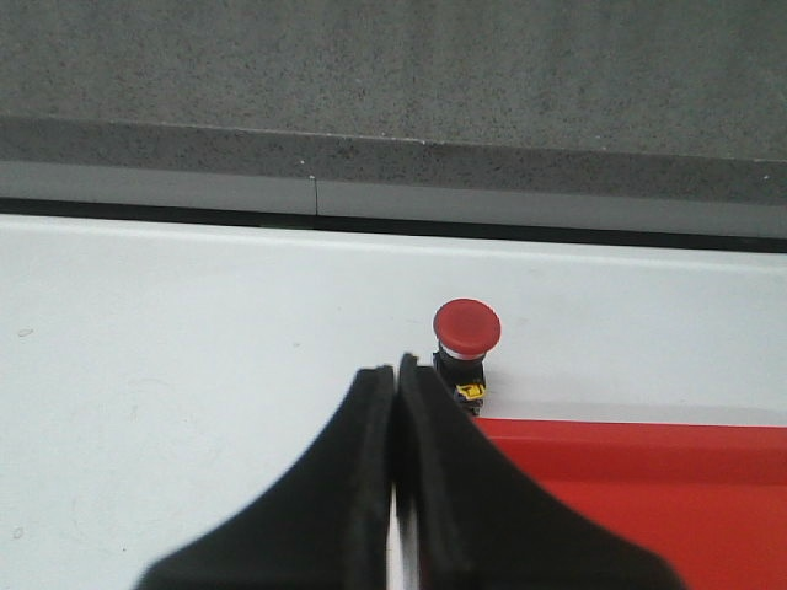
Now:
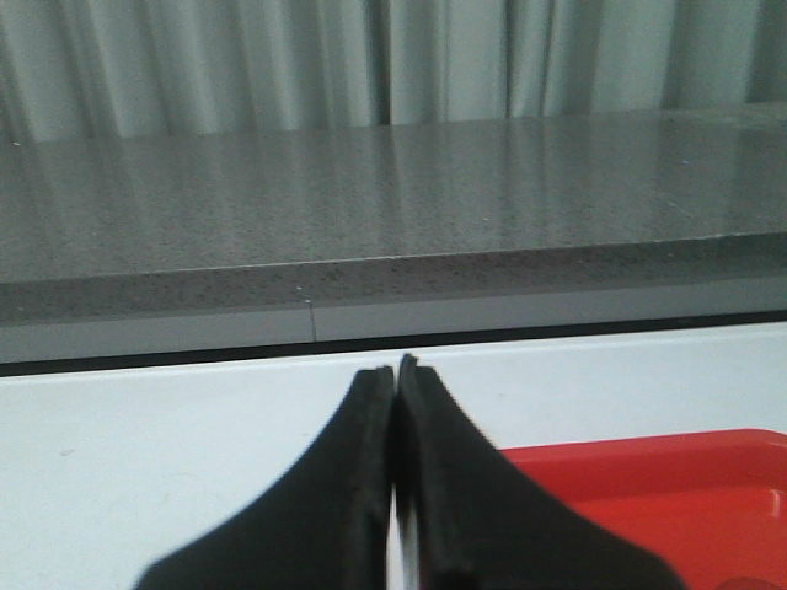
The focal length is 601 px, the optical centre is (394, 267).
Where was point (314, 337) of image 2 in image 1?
[316, 211]
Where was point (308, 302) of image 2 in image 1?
[311, 178]
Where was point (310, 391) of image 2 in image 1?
[308, 285]
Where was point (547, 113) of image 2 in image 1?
out of view
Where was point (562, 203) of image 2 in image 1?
[644, 71]
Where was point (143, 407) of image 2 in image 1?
[115, 281]
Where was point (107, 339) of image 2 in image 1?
[71, 186]
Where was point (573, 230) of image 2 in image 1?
[654, 124]
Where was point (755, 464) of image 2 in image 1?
out of view
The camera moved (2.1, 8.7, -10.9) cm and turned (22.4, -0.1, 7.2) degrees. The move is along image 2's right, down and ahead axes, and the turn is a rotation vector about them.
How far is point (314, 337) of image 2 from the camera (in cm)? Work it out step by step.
In image 1: (316, 211)
Lens distortion: small
Corrected for the turn = (316, 211) rotated by (-22.4, 0.1, -7.2) degrees = (322, 462)
Parallax in y = 462 - 337 = 125 px
Pixels from centre = 462 - 267 = 195 px
Depth = (focal length × move down - pixels from centre × move ahead) / parallax = (601 × 8.7 - 195 × (-10.9)) / 125 = (5228.7 - (-2125.5)) / 125 = 7354.2 / 125 = 58.8 cm
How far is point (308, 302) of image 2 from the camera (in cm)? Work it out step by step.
In image 1: (311, 178)
Lens distortion: small
Corrected for the turn = (311, 178) rotated by (-22.4, 0.1, -7.2) degrees = (315, 427)
Parallax in y = 427 - 302 = 125 px
Pixels from centre = 427 - 267 = 160 px
Depth = (focal length × move down - pixels from centre × move ahead) / parallax = (601 × 8.7 - 160 × (-10.9)) / 125 = (5228.7 - (-1744)) / 125 = 6972.7 / 125 = 55.8 cm
